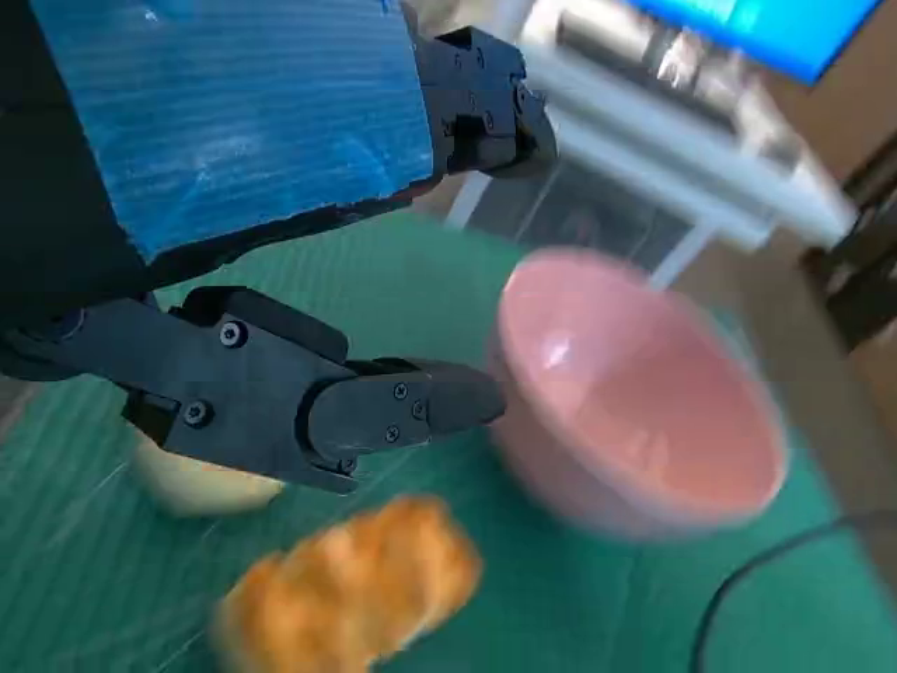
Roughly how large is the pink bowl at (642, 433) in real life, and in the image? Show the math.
Real size: about 17.0 cm
Edge pixels: (508, 282), (721, 526)
Size in pixels = sqrt((721 - 508)^2 + (526 - 282)^2) = 324 px
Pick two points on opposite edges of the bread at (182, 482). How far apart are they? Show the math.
Real size: about 5.7 cm
Edge pixels: (137, 468), (257, 507)
Size in pixels = sqrt((257 - 137)^2 + (507 - 468)^2) = 126 px
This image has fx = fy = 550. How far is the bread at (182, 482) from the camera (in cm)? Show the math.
Distance from the camera = focal length * real size / size in pixels = 550 * 5.7 / 126 = 24.9 cm
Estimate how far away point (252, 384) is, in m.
0.09
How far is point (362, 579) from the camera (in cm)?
23.6
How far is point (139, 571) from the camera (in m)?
0.23
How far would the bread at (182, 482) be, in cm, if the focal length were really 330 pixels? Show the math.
Distance from the camera = focal length * real size / size in pixels = 330 * 5.7 / 126 = 14.9 cm
